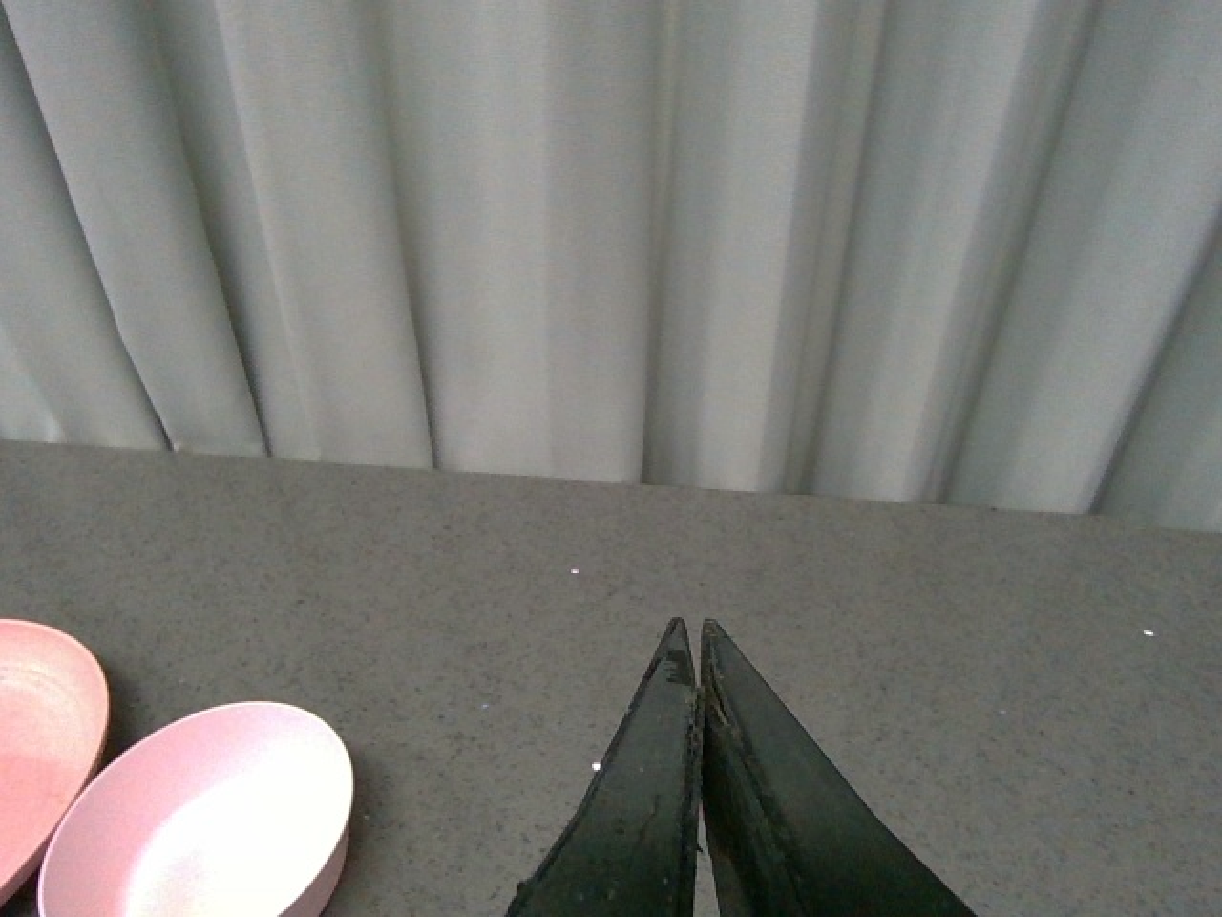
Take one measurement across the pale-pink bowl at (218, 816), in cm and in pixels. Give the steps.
Real span ≈ 12.0 cm
Opposite edges: (71, 809), (350, 809)
Span in the image = 350 - 71 = 279 px
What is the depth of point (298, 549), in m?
0.552
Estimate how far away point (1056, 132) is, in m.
0.515
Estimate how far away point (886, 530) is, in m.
0.585
